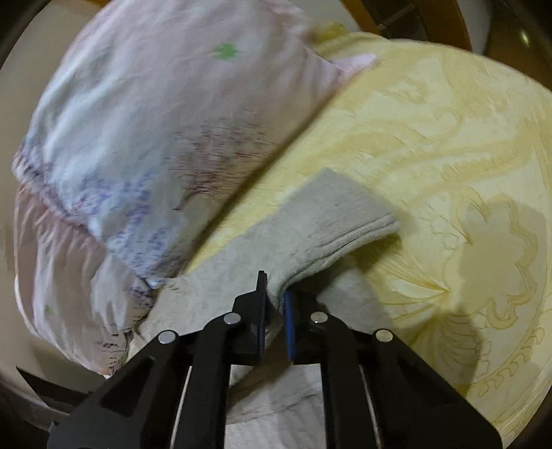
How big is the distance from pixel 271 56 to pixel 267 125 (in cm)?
7.8

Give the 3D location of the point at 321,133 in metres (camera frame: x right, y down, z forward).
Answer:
(0.051, -0.103, 0.219)

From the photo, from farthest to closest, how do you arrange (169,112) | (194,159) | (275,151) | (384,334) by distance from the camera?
(275,151) > (194,159) > (169,112) > (384,334)

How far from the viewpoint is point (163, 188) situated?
0.642 feet

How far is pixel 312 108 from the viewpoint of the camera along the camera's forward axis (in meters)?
0.212

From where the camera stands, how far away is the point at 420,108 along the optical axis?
148 mm

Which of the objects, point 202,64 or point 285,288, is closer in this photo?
point 285,288

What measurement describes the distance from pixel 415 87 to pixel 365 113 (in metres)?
0.074

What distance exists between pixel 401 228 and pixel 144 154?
9.12 inches

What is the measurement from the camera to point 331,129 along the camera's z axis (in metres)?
0.211

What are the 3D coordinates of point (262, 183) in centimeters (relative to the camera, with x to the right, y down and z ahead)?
(-1.6, -4.8, 24.4)

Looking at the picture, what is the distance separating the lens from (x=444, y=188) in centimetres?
11.5

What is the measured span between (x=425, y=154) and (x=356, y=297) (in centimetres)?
12.5

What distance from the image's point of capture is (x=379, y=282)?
0.403ft

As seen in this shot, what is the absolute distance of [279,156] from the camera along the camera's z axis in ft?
0.802

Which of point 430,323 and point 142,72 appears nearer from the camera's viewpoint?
point 430,323

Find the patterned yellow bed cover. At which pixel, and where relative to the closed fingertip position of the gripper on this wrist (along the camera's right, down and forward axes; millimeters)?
[448,145], offset (139, -101, -9)

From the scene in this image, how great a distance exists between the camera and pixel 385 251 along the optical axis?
0.129 metres
